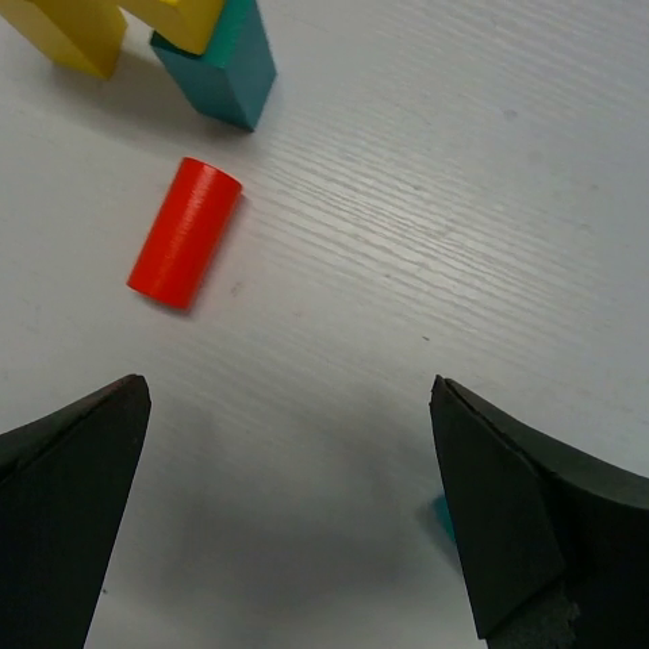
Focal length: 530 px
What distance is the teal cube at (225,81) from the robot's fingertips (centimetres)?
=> 9.7 centimetres
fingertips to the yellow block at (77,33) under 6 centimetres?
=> no
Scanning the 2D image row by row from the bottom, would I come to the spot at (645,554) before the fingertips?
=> yes
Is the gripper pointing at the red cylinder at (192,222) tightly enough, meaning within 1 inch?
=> no
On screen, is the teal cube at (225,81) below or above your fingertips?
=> above
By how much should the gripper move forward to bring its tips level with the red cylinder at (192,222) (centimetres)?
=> 6.3 centimetres
